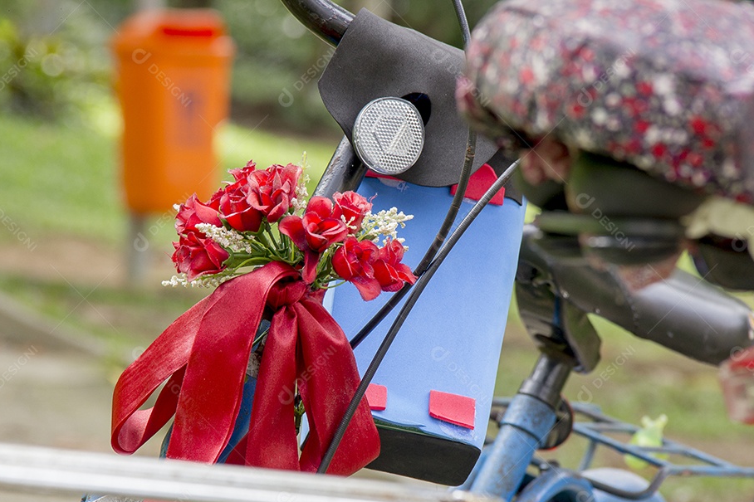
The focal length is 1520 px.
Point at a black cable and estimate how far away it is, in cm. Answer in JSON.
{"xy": [407, 310], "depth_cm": 115.0}
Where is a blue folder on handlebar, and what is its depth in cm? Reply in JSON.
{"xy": [438, 336], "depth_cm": 120.9}
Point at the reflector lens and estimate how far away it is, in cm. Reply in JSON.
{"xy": [389, 135], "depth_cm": 117.7}
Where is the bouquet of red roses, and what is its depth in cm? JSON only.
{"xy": [301, 336], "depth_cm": 110.9}
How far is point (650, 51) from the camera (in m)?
0.832
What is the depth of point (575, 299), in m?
1.358
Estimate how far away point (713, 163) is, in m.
0.838
